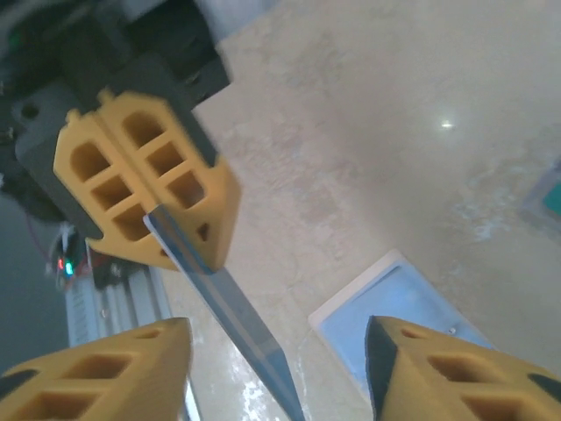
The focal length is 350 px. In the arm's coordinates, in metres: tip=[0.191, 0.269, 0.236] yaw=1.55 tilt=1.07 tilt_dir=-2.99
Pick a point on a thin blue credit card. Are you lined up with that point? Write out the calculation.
Thin blue credit card: pixel (223, 303)
Where the gripper would land if lowered straight down: (370, 398)
Gap right in the image ≈ -0.022 m
Gap up in the image ≈ 0.013 m
Image right, in the arm's axes = (cos(yaw), sin(yaw)) = (cos(1.55), sin(1.55)) = (0.021, 1.000)
Image up, in the arm's axes = (-sin(yaw), cos(yaw)) = (-1.000, 0.021)
Move = gap right * image right + gap up * image up = -0.022 * (0.021, 1.000) + 0.013 * (-1.000, 0.021) = (-0.013, -0.022) m
Target = tip + move = (0.191, 0.269) + (-0.013, -0.022) = (0.178, 0.247) m
Distance to move = sqrt((-0.013)^2 + (-0.022)^2) = 0.026 m
Lined up (within 0.02 m)? 0.026 >= 0.02, so no
